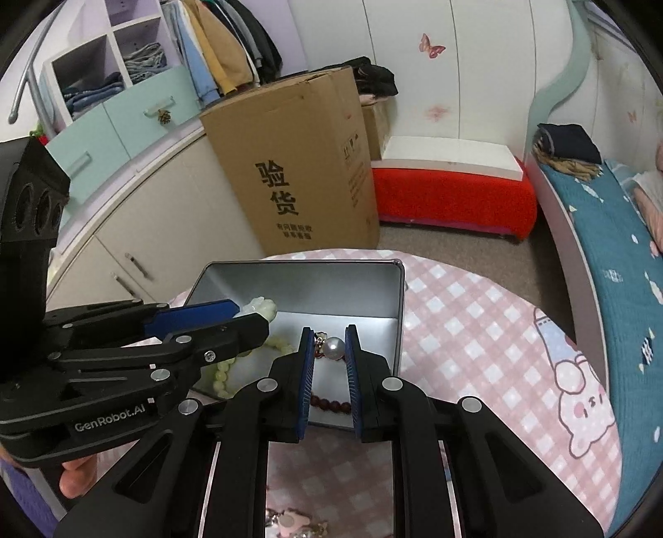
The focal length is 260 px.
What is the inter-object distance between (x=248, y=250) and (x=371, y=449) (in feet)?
3.41

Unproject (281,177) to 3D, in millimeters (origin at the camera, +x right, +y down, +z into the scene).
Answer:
(-146, -317, 779)

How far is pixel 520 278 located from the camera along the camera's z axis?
2.993ft

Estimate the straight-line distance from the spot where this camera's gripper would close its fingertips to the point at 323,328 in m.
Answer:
0.07

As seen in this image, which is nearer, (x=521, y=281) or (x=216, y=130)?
(x=216, y=130)

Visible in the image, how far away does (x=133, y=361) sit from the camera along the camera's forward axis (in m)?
0.07

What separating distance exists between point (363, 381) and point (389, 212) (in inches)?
46.69

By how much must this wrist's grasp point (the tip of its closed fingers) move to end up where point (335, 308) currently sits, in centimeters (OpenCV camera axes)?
(0.6, -1.1, 6.8)

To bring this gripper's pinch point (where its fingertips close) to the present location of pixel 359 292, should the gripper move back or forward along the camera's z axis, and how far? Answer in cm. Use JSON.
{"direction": "forward", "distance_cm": 4.3}

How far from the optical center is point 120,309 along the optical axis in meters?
0.12

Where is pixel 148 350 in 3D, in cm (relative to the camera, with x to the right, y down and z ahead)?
(-6.5, 2.7, 7.4)

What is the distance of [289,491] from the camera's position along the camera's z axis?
0.412 feet

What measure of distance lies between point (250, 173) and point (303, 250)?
1.243ft

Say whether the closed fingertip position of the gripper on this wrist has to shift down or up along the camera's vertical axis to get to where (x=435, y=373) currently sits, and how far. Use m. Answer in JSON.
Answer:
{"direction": "down", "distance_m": 0.032}

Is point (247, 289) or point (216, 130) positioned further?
point (216, 130)

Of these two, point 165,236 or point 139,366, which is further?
point 165,236

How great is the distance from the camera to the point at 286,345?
193mm

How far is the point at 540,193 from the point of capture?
31.50 inches

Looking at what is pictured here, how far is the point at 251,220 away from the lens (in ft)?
3.31

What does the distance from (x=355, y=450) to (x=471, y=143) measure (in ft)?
4.49

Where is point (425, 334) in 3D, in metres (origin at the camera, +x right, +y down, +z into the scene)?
(0.074, 0.044, 0.180)

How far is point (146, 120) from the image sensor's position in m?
0.58

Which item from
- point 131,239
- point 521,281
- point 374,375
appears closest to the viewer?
point 374,375

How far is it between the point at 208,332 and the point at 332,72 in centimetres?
76.9

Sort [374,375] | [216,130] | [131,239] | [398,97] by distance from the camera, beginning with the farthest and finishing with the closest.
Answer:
1. [398,97]
2. [216,130]
3. [131,239]
4. [374,375]

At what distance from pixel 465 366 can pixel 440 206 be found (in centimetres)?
105.1

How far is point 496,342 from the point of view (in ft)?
0.52
